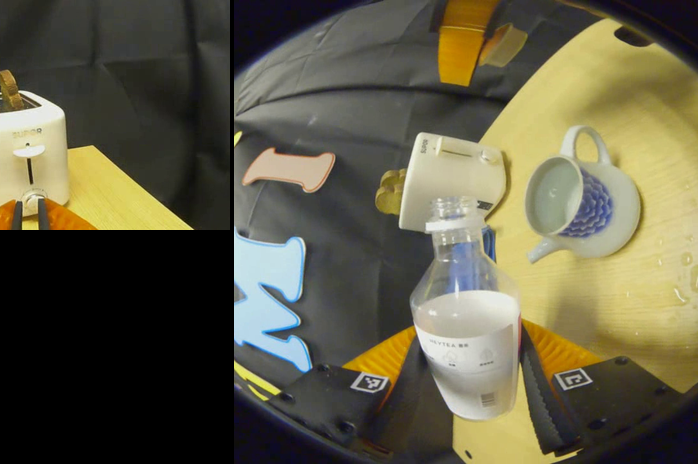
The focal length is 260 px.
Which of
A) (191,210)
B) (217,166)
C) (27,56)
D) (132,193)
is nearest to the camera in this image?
(132,193)

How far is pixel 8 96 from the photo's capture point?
1.109ft

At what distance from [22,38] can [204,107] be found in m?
0.424

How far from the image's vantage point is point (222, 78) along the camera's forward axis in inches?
19.23

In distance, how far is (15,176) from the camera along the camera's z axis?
27.9 cm

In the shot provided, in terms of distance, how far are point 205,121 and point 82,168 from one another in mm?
287

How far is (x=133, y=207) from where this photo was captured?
352 mm

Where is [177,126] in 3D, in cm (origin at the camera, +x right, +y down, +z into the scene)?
(15.0, 3.2, 58.1)

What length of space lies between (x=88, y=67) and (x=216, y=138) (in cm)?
34.0

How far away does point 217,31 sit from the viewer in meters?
0.476

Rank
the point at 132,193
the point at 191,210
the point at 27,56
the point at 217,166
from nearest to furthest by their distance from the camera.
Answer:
the point at 132,193 → the point at 27,56 → the point at 217,166 → the point at 191,210

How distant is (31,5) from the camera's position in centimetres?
45.8

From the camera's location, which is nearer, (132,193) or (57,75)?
(132,193)

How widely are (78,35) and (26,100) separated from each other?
0.241 metres

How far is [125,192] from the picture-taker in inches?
15.52

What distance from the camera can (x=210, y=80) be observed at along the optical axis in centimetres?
50.9

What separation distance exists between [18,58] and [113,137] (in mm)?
307

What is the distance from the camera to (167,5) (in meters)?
0.522

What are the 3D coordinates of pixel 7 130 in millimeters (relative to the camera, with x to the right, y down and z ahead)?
(-118, 21, 260)

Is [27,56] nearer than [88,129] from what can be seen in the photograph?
Yes

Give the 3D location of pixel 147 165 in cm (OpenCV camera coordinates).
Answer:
(8.6, 14.0, 62.1)

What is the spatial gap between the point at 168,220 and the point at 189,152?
0.284 m

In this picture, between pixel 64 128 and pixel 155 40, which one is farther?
pixel 155 40
